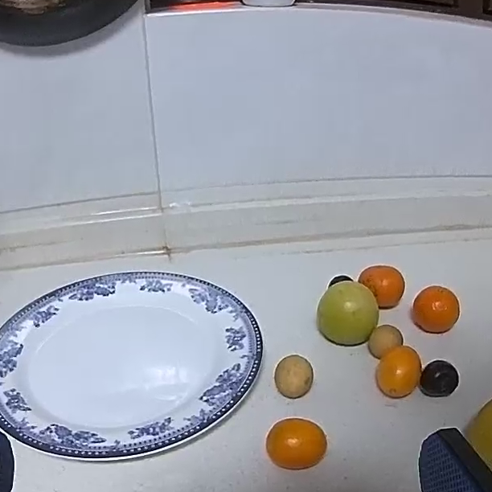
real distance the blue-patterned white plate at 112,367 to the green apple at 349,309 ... 7.3 in
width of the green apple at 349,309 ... 1.9 in
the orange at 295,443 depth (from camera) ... 10.7 in
